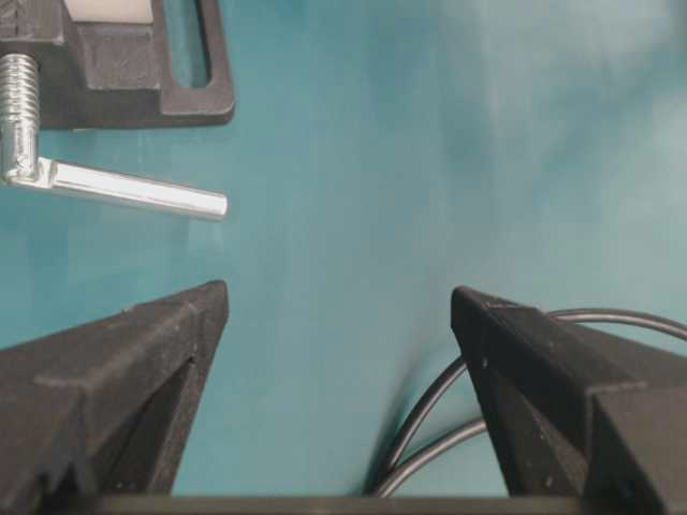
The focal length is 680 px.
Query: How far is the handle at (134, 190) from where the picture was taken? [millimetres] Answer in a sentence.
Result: The distance between the lens and the handle at (134, 190) is 240 millimetres.
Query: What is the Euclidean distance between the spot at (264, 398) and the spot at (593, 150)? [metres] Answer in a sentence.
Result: A straight line from the spot at (264, 398) to the spot at (593, 150) would be 0.219 metres long.
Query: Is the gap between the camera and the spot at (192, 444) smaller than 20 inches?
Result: Yes
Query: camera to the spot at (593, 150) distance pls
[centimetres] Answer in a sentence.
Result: From the viewpoint of this photo, the spot at (593, 150) is 35.8 centimetres away.
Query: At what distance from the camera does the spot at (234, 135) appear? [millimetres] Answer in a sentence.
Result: The spot at (234, 135) appears at a camera distance of 299 millimetres.
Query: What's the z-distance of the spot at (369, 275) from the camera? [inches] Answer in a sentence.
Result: The spot at (369, 275) appears at a camera distance of 11.5 inches.
